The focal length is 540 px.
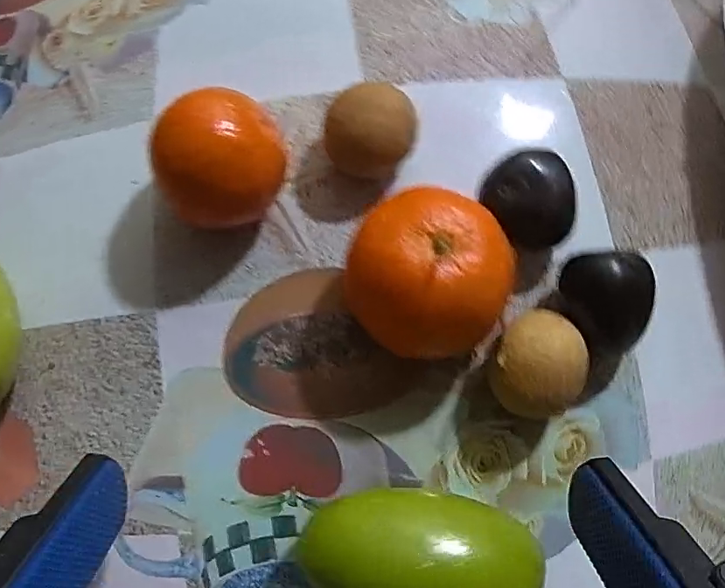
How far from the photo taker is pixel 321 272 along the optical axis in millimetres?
145

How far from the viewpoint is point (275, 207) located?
149 millimetres

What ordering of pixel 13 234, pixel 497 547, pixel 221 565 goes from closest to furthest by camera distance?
pixel 497 547 → pixel 221 565 → pixel 13 234

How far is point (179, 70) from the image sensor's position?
0.159 meters

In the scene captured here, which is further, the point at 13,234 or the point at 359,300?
the point at 13,234

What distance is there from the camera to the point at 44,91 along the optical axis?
6.20 inches

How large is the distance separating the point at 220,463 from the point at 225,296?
45mm

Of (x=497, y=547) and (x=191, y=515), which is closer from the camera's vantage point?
(x=497, y=547)

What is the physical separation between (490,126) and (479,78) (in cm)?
1.8

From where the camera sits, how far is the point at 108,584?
0.123 meters

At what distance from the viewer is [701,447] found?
13.5cm

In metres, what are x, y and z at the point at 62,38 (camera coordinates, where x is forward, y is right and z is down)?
(0.162, -0.111, -0.096)

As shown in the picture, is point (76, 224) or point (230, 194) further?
point (76, 224)

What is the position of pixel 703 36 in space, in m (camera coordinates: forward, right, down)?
(0.168, 0.140, -0.105)

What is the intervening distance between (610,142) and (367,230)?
0.094 m

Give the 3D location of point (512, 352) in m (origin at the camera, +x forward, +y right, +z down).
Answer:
(0.120, 0.034, 0.013)

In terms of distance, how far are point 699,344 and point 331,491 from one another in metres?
0.118

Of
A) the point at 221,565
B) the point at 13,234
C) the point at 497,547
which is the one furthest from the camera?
the point at 13,234

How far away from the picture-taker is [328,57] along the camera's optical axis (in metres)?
0.160

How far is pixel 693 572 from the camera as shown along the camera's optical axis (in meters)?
0.065

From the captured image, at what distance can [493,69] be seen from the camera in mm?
160

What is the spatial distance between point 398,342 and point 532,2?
13.7 cm
